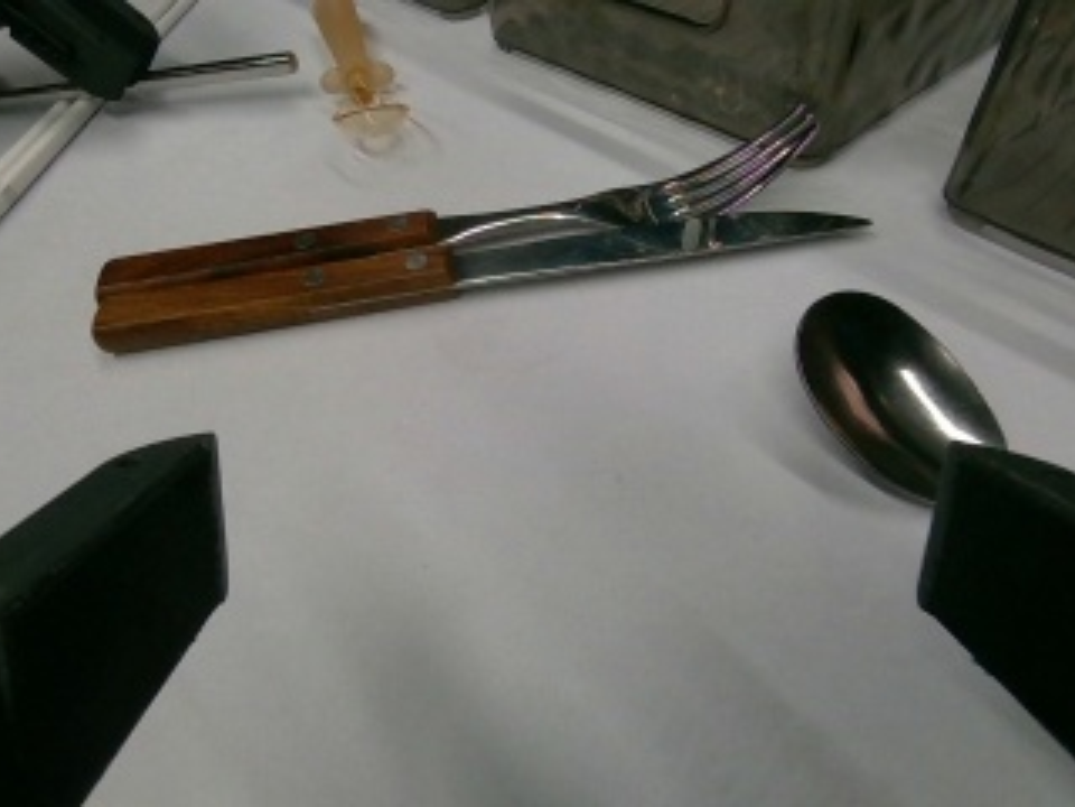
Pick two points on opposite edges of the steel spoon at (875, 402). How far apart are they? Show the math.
Physical span ≈ 2.8 cm
Edges: (836, 435), (942, 347)
Apparent span = sqrt((942 - 836)^2 + (435 - 347)^2) = 138 px
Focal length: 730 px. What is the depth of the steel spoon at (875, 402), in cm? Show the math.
Depth = focal length * physical span / apparent span = 730 * 2.8 / 138 = 14.8 cm
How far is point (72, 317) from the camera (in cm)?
21.2
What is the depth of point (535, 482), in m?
0.153
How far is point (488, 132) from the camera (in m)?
0.245
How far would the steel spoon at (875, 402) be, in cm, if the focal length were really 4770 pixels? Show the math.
Depth = focal length * physical span / apparent span = 4770 * 2.8 / 138 = 96.8 cm
